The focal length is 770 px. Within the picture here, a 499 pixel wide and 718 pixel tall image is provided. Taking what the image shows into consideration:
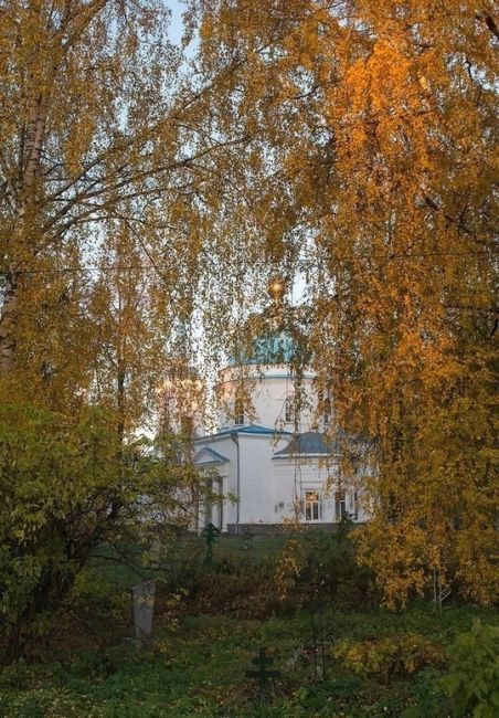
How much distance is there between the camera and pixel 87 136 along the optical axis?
811 cm

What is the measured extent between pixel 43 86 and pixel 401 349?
5122 millimetres

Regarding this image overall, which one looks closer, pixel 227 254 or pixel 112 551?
pixel 112 551

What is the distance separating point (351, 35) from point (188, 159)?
286 centimetres

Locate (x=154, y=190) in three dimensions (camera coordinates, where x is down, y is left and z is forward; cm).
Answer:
(-191, 108, 872)

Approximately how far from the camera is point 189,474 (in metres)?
6.51

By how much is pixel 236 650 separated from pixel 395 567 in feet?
8.50

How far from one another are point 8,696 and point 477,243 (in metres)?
5.31

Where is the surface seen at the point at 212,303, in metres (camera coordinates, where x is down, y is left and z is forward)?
(-0.63, 0.42, 8.66)

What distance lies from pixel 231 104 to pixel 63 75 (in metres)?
1.96

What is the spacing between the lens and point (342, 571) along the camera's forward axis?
1180 cm

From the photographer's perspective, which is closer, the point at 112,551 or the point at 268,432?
the point at 112,551

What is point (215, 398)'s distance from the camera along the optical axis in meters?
8.55

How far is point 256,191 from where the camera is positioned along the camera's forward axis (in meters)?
8.75

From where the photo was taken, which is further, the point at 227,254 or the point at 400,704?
the point at 227,254

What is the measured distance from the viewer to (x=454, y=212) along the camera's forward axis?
279 inches

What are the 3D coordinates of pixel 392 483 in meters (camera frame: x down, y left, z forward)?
(0.92, -1.06, 5.71)

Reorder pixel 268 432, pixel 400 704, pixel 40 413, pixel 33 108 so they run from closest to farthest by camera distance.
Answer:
pixel 400 704 < pixel 40 413 < pixel 33 108 < pixel 268 432

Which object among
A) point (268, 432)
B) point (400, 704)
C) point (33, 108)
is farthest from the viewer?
point (268, 432)

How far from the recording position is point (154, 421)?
8.64 metres

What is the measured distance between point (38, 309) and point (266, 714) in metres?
4.47

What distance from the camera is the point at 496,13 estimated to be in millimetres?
7223

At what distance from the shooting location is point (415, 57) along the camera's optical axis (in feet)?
20.4
